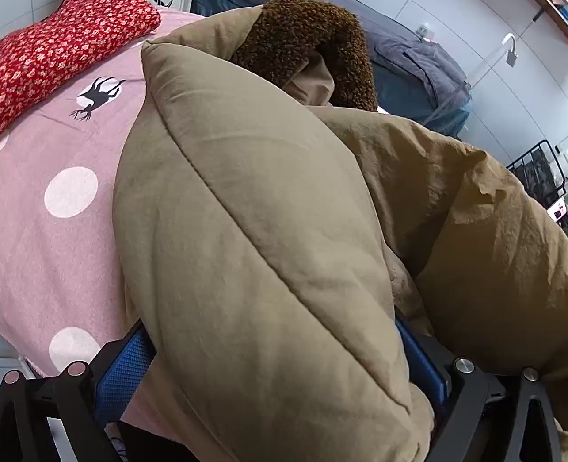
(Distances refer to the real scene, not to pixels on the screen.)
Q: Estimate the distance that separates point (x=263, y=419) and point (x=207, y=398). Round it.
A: 2 cm
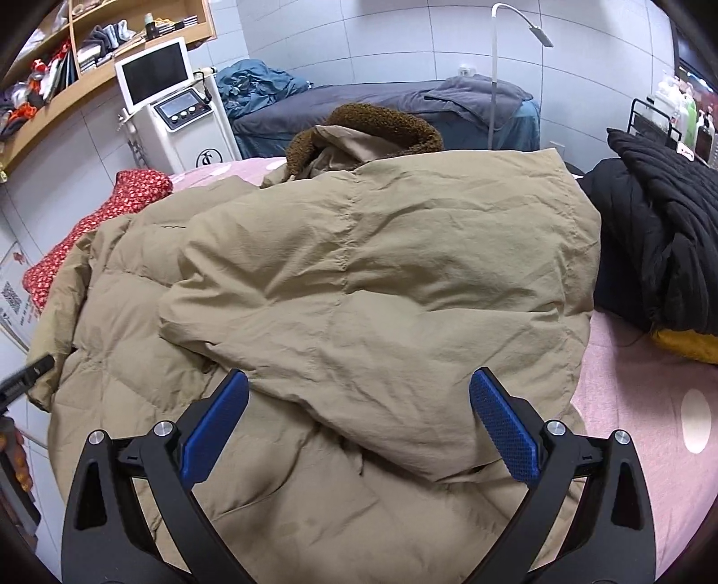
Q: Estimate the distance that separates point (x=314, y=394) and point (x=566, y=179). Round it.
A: 22 cm
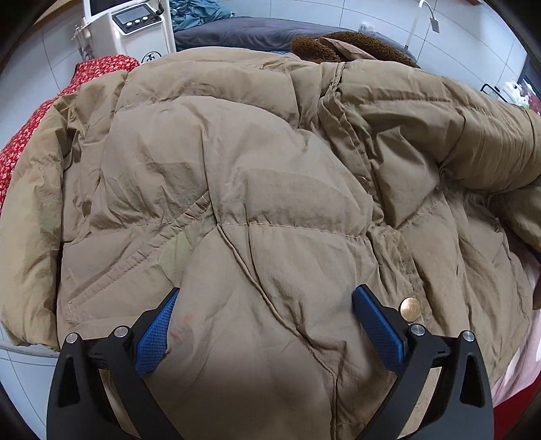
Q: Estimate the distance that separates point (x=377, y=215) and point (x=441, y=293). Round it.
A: 7 cm
